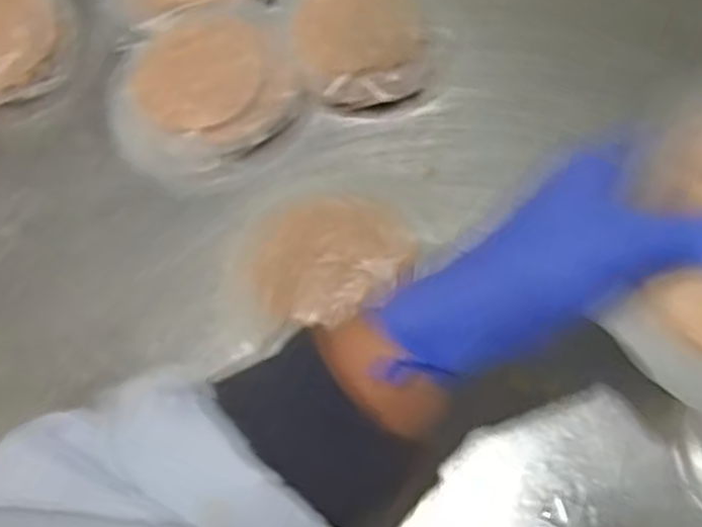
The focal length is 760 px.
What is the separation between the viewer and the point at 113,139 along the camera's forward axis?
0.543 metres

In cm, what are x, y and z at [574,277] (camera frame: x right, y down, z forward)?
(8.9, 0.6, 29.9)

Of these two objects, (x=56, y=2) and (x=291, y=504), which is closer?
(x=291, y=504)

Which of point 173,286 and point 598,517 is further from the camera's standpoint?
point 173,286

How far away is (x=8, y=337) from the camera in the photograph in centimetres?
52.6

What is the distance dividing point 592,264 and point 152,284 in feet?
1.005

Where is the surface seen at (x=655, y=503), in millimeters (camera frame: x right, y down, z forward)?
(166, 127, 420)

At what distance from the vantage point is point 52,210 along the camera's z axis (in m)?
0.552

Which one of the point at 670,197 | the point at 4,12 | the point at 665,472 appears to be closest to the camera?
the point at 670,197

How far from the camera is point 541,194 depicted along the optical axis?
0.308 m

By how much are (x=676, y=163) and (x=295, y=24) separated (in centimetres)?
32.1

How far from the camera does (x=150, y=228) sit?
0.525 meters

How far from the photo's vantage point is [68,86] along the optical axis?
57.3cm

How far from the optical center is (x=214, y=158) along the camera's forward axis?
20.49 inches

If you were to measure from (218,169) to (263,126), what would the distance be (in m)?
0.039

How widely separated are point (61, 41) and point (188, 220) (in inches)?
7.05

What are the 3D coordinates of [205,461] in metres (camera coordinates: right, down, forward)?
(-0.048, 0.068, 0.305)

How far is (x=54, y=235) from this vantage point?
542mm

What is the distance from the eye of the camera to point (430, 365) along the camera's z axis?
0.305m

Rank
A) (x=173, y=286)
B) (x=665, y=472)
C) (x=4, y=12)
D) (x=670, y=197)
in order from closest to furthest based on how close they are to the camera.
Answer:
(x=670, y=197) < (x=665, y=472) < (x=173, y=286) < (x=4, y=12)

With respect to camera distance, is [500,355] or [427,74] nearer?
[500,355]

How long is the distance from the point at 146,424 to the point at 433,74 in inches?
11.96
